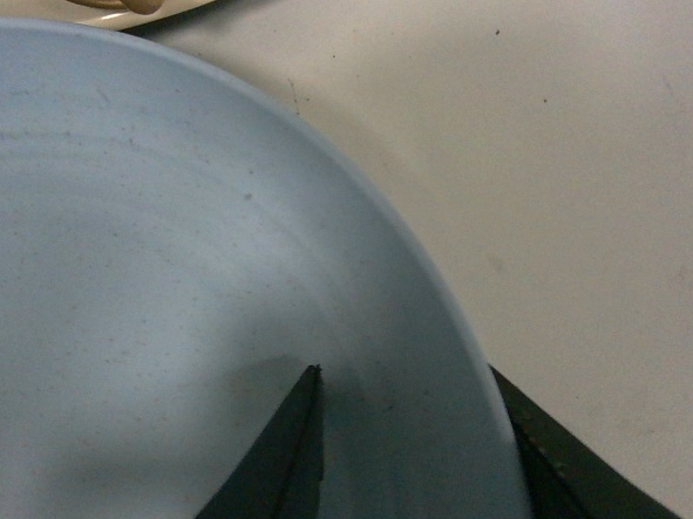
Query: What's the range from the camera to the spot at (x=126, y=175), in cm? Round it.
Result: 11 centimetres
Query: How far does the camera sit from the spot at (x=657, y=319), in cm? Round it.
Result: 11 centimetres
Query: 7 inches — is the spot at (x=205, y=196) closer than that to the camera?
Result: yes
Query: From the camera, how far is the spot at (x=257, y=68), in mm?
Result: 129 millimetres
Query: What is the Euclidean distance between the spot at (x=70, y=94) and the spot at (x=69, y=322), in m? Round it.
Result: 0.05 metres
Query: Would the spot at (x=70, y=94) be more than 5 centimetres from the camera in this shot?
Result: yes
